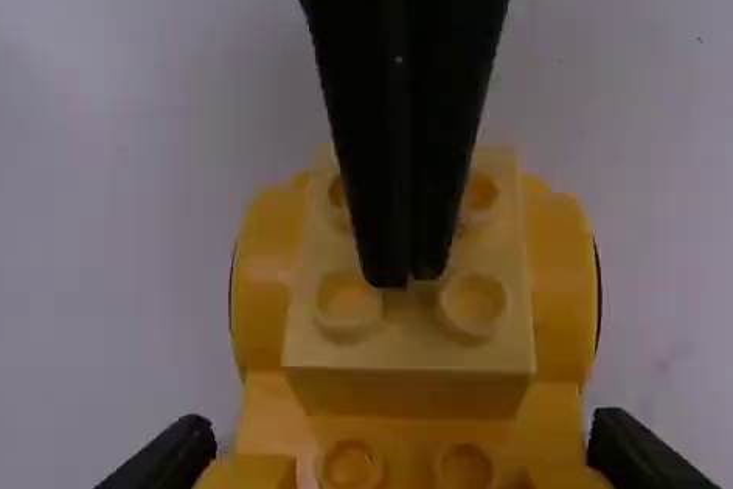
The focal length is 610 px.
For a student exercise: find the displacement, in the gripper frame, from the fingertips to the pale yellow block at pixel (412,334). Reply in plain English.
Getting the fingertips onto the pale yellow block at pixel (412,334) requires moving 0.0 inches to the right, 1.2 inches up and 0.4 inches back.

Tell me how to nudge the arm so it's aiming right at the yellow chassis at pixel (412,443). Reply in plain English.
Centering the claw on the yellow chassis at pixel (412,443) means moving it 0.0 inches to the right and 0.4 inches up.

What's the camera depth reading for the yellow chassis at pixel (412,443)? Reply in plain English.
The photo places the yellow chassis at pixel (412,443) at a depth of 3.2 inches.

